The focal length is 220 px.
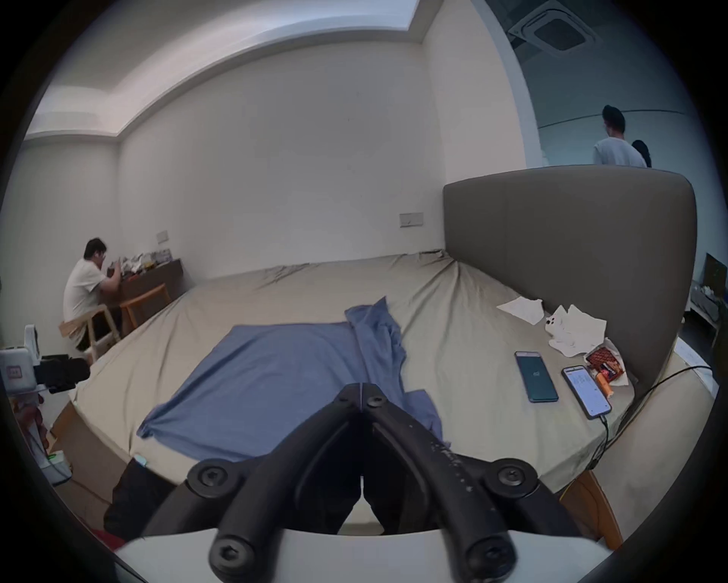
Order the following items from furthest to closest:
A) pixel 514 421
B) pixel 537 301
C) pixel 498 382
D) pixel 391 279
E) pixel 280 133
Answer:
1. pixel 280 133
2. pixel 391 279
3. pixel 537 301
4. pixel 498 382
5. pixel 514 421

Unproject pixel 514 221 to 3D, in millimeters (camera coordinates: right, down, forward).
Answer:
(600, -281, 693)

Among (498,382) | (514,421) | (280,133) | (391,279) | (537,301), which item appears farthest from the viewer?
(280,133)

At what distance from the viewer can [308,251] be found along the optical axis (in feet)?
4.998

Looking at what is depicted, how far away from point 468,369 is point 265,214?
1551 millimetres

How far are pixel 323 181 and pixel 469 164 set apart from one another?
3.131ft

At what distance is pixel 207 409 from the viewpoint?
36.1 centimetres

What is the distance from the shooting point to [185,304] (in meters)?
1.023

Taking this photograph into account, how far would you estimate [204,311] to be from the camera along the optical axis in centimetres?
89.3

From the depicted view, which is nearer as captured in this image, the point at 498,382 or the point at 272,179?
the point at 498,382

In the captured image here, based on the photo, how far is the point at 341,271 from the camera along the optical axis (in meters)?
1.295

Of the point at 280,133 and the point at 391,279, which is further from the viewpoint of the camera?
the point at 280,133

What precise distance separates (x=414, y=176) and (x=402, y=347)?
1.288m

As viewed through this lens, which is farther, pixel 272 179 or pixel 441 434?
pixel 272 179

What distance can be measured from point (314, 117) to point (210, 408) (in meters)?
1.696

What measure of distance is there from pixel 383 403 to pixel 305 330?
62.9 centimetres

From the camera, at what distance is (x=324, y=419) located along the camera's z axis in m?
0.073

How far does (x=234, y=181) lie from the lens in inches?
50.60

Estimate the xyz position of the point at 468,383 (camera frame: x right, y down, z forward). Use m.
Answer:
(0.222, 0.195, 0.398)

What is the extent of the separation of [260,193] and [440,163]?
1.325 m

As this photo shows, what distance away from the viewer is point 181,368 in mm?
486

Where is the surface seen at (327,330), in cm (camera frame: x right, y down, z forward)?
(-11.7, 12.1, 66.9)

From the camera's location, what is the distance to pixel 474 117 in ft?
2.643
